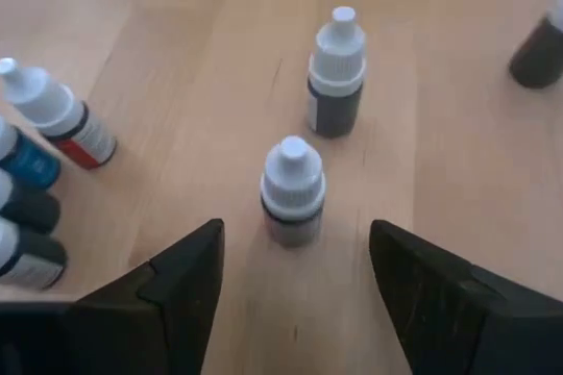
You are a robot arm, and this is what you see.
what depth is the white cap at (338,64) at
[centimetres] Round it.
10 centimetres

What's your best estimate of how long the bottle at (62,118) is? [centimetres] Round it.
5 centimetres

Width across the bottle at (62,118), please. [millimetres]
16 millimetres

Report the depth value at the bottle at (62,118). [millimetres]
107 millimetres

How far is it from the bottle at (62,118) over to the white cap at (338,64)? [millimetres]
88 millimetres

